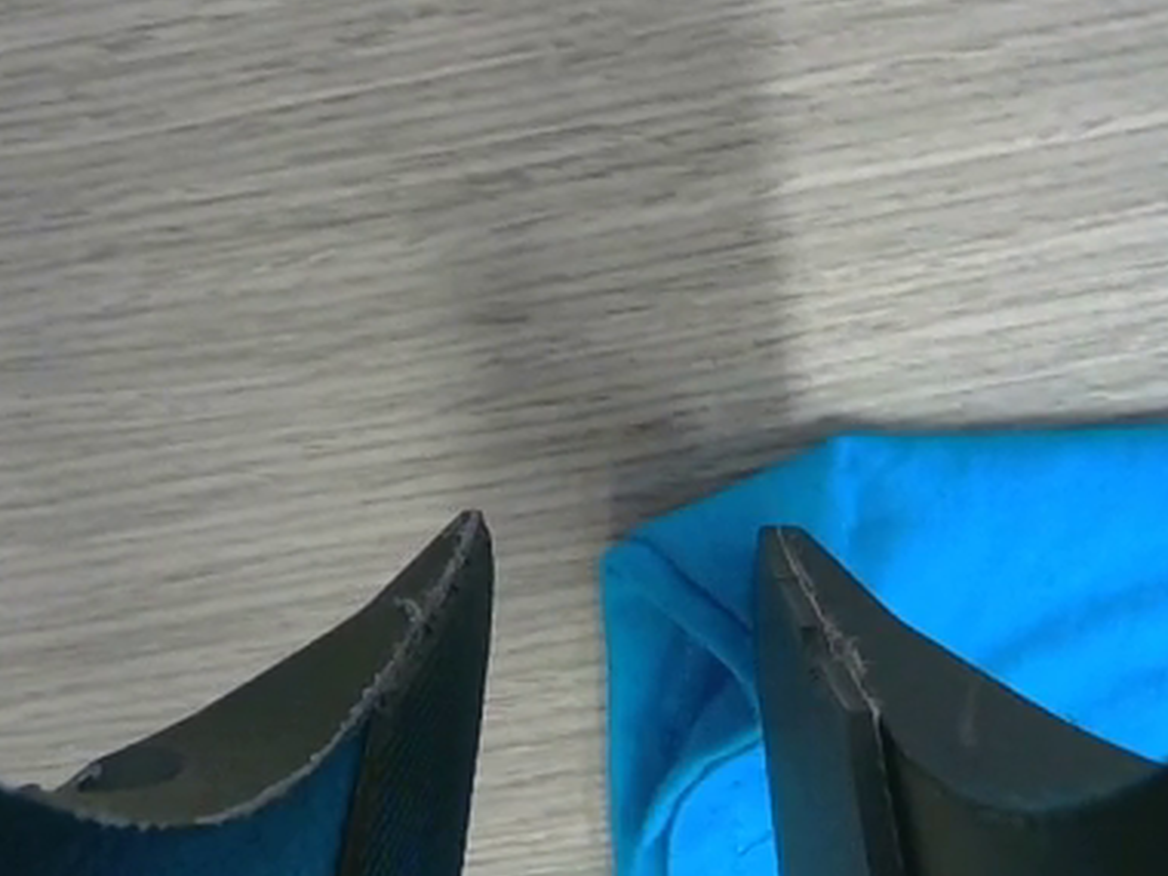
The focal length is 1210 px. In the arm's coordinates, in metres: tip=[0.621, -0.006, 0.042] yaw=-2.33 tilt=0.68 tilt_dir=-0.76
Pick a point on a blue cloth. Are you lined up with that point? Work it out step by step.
Blue cloth: at (1163, 579)
Where the gripper would land if it went straight down: (631, 500)
Offset right in the picture: about 0.073 m
Offset up in the picture: about -0.010 m
Picture right, in the arm's axes = (cos(yaw), sin(yaw)) = (cos(-2.33), sin(-2.33)) = (-0.688, -0.725)
Picture up, in the arm's axes = (-sin(yaw), cos(yaw)) = (0.725, -0.688)
Move = offset right * picture right + offset up * picture up = 0.073 * (-0.688, -0.725) + (-0.010) * (0.725, -0.688) = (-0.057, -0.046) m
Target = tip + move = (0.621, -0.006) + (-0.057, -0.046) = (0.564, -0.052) m
Length of the move = sqrt((-0.057)^2 + (-0.046)^2) = 0.073 m
Lined up (within 0.02 m)? 0.073 >= 0.02, so no
